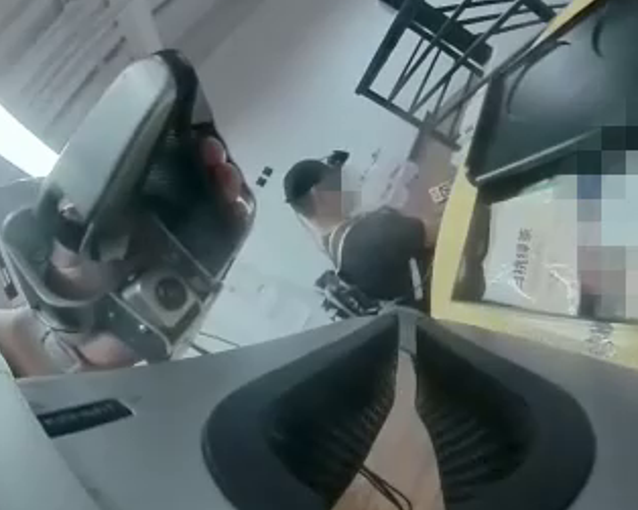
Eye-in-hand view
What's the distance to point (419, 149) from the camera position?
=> 4671 millimeters
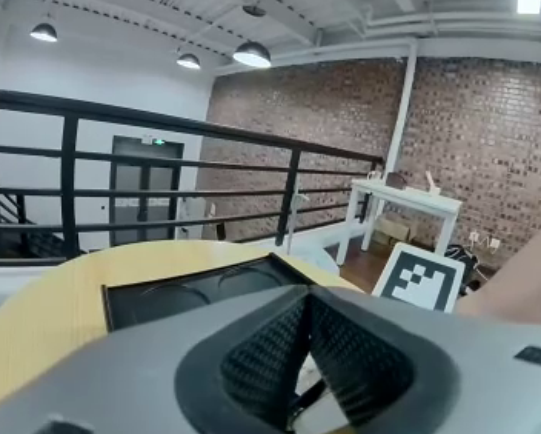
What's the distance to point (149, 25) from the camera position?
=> 5749 millimeters
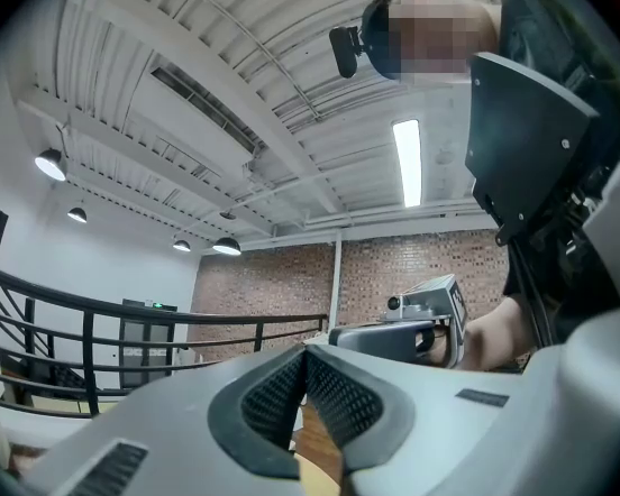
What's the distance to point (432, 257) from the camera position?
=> 3430 millimeters
